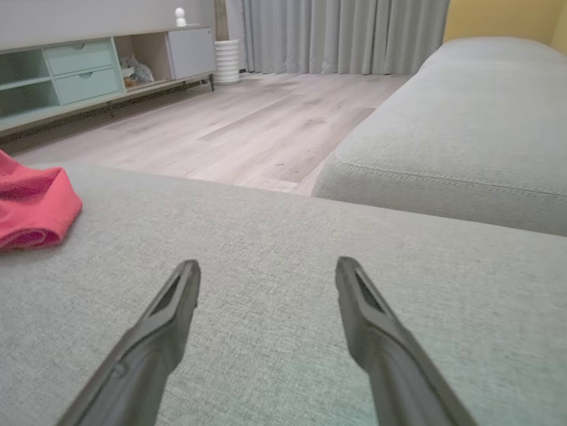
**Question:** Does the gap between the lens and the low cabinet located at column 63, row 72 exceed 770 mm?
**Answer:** Yes

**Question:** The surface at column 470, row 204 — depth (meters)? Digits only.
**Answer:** 0.427

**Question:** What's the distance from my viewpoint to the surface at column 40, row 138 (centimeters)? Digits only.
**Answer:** 197.2

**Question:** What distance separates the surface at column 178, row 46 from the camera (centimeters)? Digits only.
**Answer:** 251.2

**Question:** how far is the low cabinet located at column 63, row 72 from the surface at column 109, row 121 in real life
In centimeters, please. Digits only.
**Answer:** 43.5

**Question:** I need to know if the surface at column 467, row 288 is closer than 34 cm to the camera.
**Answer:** Yes

